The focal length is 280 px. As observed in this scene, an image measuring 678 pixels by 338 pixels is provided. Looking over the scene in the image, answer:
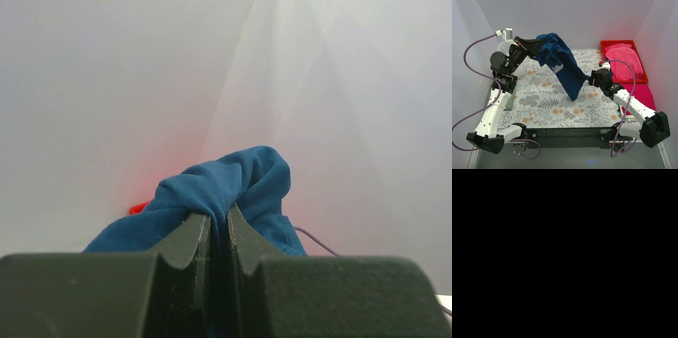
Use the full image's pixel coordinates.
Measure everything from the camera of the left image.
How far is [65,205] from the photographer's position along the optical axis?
67.9cm

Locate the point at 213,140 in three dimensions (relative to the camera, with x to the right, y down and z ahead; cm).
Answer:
(-2.5, -11.2, 100.3)

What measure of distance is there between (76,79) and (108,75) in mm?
70

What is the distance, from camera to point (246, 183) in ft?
0.491

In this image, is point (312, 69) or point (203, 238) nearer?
point (203, 238)

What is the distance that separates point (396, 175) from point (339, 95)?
253 mm

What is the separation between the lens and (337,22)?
71.2cm

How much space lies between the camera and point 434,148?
64.2cm

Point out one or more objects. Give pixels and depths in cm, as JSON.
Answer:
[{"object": "cloth", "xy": [233, 186], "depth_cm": 13.6}]

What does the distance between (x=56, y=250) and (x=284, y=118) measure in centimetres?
73.7

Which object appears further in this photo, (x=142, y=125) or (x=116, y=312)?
(x=142, y=125)

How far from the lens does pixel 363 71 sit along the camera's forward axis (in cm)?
69.2

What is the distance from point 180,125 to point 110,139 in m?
0.248

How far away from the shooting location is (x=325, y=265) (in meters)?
0.032

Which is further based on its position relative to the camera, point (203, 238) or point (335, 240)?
point (335, 240)

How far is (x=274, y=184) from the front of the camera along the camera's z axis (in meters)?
0.162

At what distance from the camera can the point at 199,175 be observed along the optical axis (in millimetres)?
136

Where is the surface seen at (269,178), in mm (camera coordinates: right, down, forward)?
(28, 4, 161)
